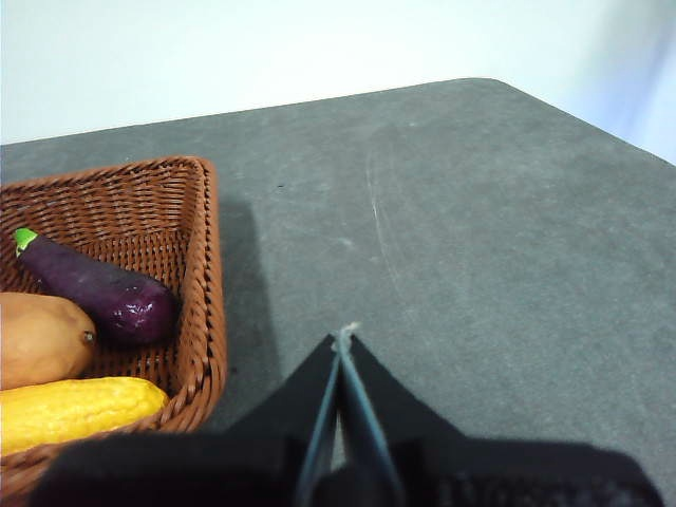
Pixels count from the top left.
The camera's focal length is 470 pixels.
* **the spot at (x=230, y=158) observed depth:** 0.56 m
* **3D dist the spot at (x=394, y=153) to the spot at (x=522, y=369):** 0.33 m
* **how much farther the spot at (x=440, y=259) is than the spot at (x=459, y=473):** 0.31 m
* **the spot at (x=522, y=369) or the spot at (x=157, y=138) nearer camera:** the spot at (x=522, y=369)
* **the spot at (x=604, y=402) camera distance:** 0.25 m
